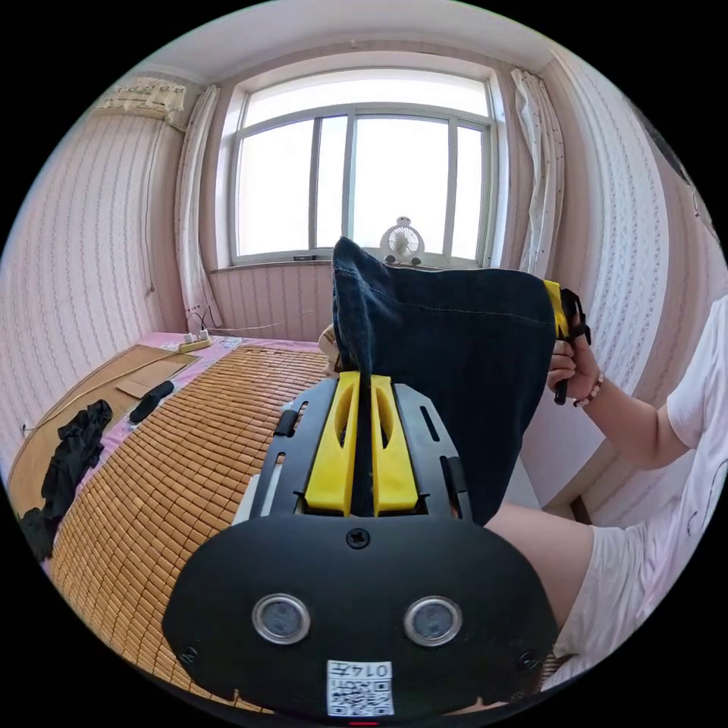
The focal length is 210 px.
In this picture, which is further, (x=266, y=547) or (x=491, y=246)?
(x=491, y=246)

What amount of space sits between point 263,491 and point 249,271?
1.797 meters

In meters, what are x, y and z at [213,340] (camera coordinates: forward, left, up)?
(1.042, 0.892, 0.182)

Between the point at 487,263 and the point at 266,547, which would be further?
the point at 487,263

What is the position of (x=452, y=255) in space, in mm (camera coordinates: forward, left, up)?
(1424, -649, 889)

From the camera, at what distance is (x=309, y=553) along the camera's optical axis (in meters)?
0.041

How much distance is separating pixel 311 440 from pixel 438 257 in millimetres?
1673

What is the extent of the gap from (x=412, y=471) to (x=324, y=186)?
5.967 ft

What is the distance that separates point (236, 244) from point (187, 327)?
0.821 meters

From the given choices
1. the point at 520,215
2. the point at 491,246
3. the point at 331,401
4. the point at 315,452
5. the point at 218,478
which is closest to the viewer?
the point at 315,452

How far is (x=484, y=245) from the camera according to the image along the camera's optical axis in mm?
1318

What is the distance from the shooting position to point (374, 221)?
1.322 m

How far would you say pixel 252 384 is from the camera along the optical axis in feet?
2.352

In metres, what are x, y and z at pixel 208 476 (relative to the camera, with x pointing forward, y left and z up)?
(0.390, 0.381, -0.248)

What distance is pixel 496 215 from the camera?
114.1 centimetres

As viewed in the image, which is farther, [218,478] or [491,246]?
[491,246]

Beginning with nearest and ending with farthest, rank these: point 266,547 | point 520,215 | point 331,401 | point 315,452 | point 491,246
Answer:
point 266,547 < point 315,452 < point 331,401 < point 520,215 < point 491,246

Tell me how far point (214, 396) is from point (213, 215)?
5.360 ft

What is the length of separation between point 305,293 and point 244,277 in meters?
0.554

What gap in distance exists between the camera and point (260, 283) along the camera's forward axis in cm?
142.9

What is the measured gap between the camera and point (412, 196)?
1193 mm

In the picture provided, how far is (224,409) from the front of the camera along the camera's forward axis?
594 mm

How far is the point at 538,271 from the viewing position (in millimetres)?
988
